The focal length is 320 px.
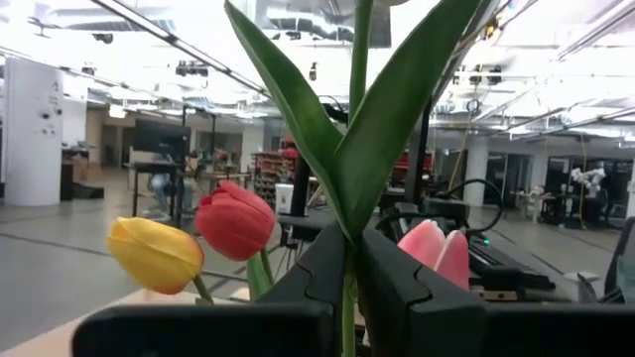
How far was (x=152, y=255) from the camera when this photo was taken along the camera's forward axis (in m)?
0.160

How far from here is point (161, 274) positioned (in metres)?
0.161

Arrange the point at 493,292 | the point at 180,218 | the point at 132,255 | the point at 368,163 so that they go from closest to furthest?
the point at 368,163 → the point at 132,255 → the point at 493,292 → the point at 180,218

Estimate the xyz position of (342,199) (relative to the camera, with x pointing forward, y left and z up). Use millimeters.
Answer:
(99, -7, -6)

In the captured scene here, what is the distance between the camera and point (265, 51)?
9.6 cm

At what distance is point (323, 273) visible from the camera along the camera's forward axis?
6.9 cm

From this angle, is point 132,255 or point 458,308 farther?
point 132,255

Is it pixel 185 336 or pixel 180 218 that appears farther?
pixel 180 218

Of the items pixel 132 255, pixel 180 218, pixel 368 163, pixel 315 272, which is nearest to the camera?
pixel 315 272

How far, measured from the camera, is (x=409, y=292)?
0.062 metres

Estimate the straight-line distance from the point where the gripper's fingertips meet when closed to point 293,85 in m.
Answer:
0.053

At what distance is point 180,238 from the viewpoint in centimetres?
17.3

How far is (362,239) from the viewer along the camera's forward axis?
0.091 meters

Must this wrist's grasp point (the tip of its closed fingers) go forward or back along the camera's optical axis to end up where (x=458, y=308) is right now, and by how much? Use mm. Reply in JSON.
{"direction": "back", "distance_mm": 69}

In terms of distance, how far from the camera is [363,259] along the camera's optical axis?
0.279ft

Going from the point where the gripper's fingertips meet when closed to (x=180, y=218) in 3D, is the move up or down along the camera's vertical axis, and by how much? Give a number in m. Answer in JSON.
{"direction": "down", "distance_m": 0.431}

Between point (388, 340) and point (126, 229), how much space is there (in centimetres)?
14.4

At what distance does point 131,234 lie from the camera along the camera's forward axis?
159 millimetres

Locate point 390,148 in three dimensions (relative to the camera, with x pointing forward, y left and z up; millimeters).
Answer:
(95, -21, 10)

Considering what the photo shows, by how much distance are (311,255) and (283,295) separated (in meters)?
0.020

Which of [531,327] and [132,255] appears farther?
[132,255]

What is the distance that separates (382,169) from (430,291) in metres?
0.042

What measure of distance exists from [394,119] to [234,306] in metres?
0.073

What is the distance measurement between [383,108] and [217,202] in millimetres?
123

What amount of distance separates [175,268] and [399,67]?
14.5 centimetres

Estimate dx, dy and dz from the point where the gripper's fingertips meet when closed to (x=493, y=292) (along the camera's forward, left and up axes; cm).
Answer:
(26.2, -19.2, -11.1)

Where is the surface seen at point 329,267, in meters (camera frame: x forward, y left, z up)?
(0.072, -0.002, -0.020)
